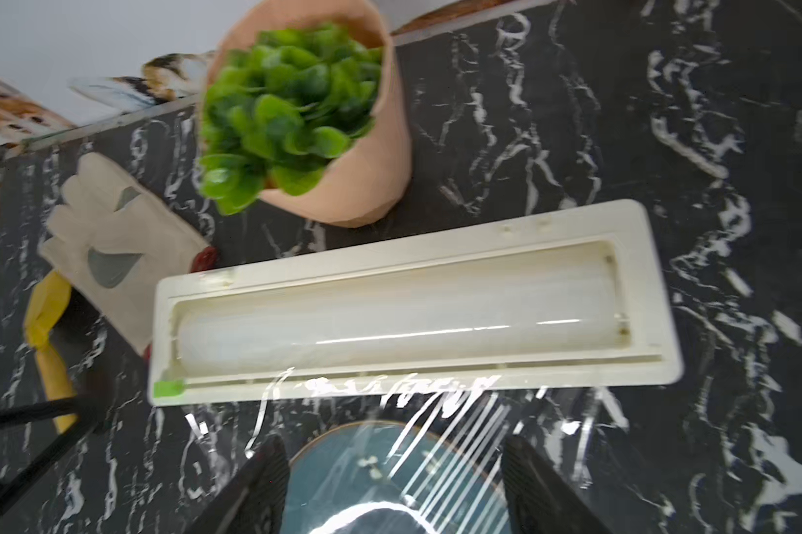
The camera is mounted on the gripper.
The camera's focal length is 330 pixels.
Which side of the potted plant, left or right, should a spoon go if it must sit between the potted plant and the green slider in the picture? left
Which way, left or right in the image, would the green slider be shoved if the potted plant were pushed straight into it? left
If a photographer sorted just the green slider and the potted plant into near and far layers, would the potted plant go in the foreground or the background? the foreground
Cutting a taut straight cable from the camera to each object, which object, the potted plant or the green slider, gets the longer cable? the green slider
